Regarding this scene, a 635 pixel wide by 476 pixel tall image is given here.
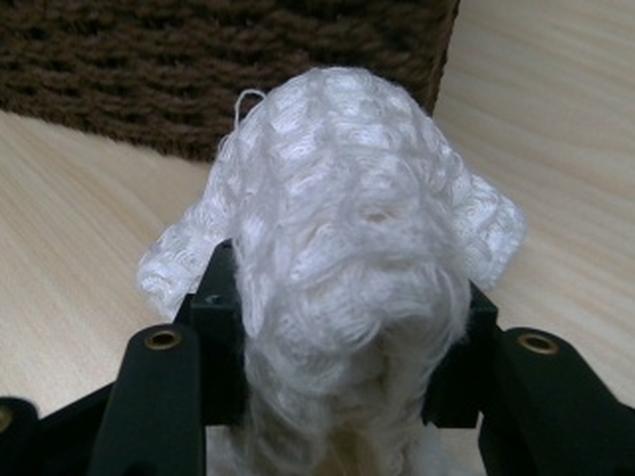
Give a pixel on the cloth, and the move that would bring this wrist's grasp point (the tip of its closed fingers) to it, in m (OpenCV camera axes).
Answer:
(352, 246), offset (0.006, -0.005, -0.048)

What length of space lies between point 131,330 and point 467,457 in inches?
4.01

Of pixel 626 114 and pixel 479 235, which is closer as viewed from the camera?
pixel 479 235

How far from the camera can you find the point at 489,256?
0.10 meters

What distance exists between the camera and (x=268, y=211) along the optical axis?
0.08m

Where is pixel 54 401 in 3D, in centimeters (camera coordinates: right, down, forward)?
(-7.9, 5.0, 12.3)

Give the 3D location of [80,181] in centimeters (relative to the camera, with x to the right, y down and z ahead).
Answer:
(-9.6, -2.3, 16.7)

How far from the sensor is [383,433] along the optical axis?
7.7cm

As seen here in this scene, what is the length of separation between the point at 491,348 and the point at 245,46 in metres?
0.10

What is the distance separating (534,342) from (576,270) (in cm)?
8.9

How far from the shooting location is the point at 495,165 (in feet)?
0.55

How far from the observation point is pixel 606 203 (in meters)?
0.16

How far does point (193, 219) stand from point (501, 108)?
143mm

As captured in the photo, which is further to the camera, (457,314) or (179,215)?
(179,215)

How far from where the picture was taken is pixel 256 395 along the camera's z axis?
0.07 metres

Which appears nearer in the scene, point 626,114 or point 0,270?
point 0,270

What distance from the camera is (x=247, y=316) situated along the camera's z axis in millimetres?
72

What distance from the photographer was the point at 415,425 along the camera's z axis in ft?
0.26
